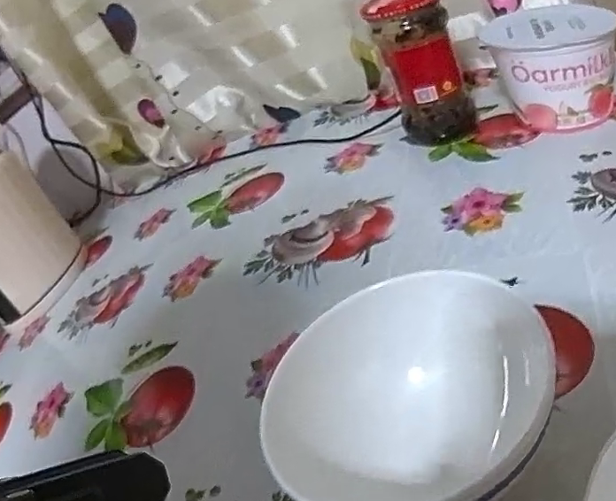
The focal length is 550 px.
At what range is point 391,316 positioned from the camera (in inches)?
9.03

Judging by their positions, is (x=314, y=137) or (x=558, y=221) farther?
(x=314, y=137)

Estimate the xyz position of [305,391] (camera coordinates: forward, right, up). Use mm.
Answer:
(217, -1, -57)

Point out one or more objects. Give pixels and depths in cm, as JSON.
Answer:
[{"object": "tomato-print bench", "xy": [336, 250], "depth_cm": 40.0}]

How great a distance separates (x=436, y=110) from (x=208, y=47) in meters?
0.272

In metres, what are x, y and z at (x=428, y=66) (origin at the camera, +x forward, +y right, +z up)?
(0.423, 0.090, 0.154)

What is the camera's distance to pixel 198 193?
0.621 m

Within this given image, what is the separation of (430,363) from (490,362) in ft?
0.098

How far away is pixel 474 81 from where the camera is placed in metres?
0.548

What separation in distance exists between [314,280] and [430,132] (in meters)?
0.175

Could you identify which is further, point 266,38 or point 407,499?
point 266,38

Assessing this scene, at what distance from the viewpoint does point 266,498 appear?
25.9cm

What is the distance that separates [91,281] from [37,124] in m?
0.307

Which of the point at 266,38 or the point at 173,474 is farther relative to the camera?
the point at 266,38

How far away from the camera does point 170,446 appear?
1.058 ft

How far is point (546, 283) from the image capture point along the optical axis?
0.287 m

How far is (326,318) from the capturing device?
0.767 ft

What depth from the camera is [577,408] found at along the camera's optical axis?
218mm
